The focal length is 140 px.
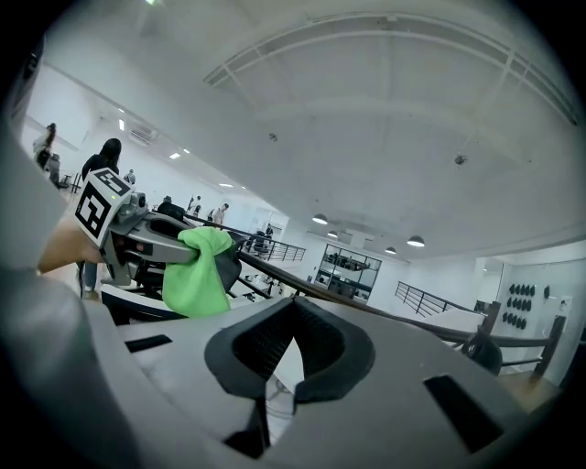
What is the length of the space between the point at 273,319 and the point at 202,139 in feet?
11.377

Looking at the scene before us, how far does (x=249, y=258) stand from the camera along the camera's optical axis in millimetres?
1069

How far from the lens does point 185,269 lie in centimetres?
15.8

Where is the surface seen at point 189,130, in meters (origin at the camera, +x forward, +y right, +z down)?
(1.946, -2.050, -1.912)

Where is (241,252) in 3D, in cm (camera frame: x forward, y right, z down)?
(104.4, -42.2, 18.7)

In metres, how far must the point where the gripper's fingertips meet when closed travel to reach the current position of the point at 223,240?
0.178

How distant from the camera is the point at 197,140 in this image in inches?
87.43

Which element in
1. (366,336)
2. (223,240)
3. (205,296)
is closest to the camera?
(366,336)

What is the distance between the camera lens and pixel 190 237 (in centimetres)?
16.7

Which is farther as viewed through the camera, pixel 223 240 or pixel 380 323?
pixel 223 240

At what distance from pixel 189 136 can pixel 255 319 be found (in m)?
3.443

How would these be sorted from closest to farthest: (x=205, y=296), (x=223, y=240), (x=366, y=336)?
(x=366, y=336), (x=205, y=296), (x=223, y=240)

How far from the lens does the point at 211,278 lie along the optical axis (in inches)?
6.66

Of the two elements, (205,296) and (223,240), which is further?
(223,240)

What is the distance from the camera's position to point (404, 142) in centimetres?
196.6

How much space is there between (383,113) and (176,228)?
2994mm

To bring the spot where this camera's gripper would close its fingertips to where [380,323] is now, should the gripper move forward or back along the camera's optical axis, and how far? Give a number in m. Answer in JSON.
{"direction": "back", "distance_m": 0.045}

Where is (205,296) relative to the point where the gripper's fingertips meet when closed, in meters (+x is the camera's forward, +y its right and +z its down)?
(0.049, -0.112, 0.038)

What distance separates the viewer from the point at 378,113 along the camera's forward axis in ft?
5.620

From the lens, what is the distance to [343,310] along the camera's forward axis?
82 mm

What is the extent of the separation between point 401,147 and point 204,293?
340.0 cm

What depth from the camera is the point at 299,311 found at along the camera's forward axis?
9.4 centimetres

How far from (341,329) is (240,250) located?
3.546 feet

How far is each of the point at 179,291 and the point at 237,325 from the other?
0.477ft

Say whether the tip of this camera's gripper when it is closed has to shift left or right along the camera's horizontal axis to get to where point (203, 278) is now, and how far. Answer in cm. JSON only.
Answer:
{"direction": "left", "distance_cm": 11.4}

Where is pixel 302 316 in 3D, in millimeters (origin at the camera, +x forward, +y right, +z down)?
(91, 6, 64)
